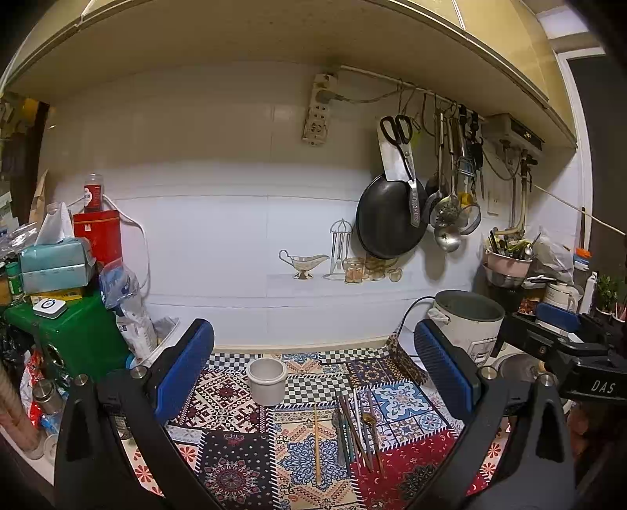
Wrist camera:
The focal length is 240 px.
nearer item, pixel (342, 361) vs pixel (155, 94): pixel (155, 94)
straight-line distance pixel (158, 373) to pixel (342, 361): 68.1 centimeters
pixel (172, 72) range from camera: 43.0 centimeters
